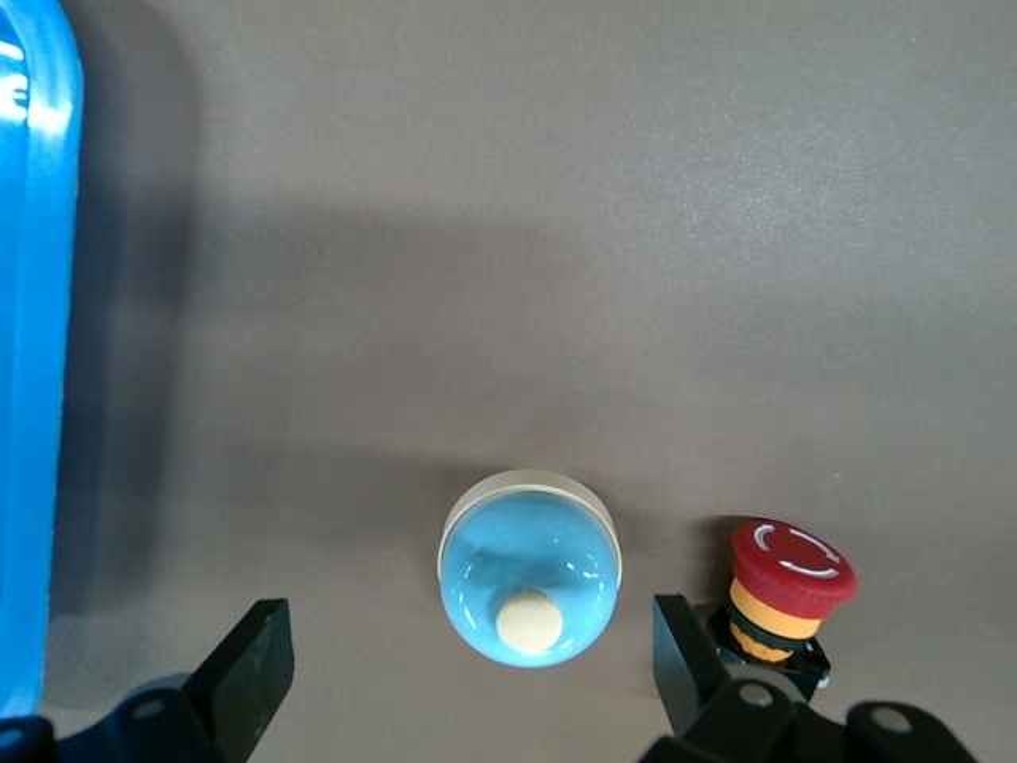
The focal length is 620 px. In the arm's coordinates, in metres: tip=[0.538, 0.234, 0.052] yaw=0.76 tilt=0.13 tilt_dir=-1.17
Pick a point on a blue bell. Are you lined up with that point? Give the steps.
Blue bell: at (531, 585)
Going straight down, the gripper lands at: (480, 557)
Gap right in the picture ≈ 0.016 m
Gap up in the picture ≈ -0.007 m
Picture right, in the arm's axes = (cos(yaw), sin(yaw)) = (cos(0.76), sin(0.76)) = (0.725, 0.689)
Picture up, in the arm's axes = (-sin(yaw), cos(yaw)) = (-0.689, 0.725)
Move = gap right × picture right + gap up × picture up = 0.016 × (0.725, 0.689) + (-0.007) × (-0.689, 0.725) = (0.016, 0.006) m
Target = tip + move = (0.538, 0.234) + (0.016, 0.006) = (0.554, 0.240) m
Length of the move = √(0.016² + 0.006²) = 0.017 m
Lined up (within 0.02 m)? 0.017 < 0.02, so yes
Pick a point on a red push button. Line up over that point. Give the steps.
Red push button: at (787, 579)
Going straight down, the gripper lands at: (480, 557)
Gap right in the picture ≈ 0.094 m
Gap up in the picture ≈ -0.005 m
Picture right, in the arm's axes = (cos(yaw), sin(yaw)) = (cos(0.76), sin(0.76)) = (0.725, 0.689)
Picture up, in the arm's axes = (-sin(yaw), cos(yaw)) = (-0.689, 0.725)
Move = gap right × picture right + gap up × picture up = 0.094 × (0.725, 0.689) + (-0.005) × (-0.689, 0.725) = (0.072, 0.061) m
Target = tip + move = (0.538, 0.234) + (0.072, 0.061) = (0.610, 0.295) m
Length of the move = √(0.072² + 0.061²) = 0.094 m
Lined up before moving (within 0.02 m)? 0.094 ≥ 0.02, so no
